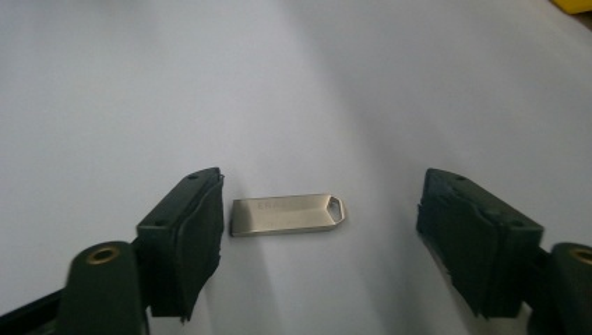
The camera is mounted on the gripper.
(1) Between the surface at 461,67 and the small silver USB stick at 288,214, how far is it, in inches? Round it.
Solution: 4 inches
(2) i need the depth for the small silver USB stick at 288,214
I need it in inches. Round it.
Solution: 4 inches
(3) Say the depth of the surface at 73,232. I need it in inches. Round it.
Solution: 4 inches
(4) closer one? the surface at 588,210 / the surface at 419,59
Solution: the surface at 588,210
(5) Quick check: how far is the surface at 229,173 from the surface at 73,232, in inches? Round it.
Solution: 2 inches
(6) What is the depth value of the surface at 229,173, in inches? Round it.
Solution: 5 inches
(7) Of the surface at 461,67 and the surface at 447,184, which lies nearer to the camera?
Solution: the surface at 447,184
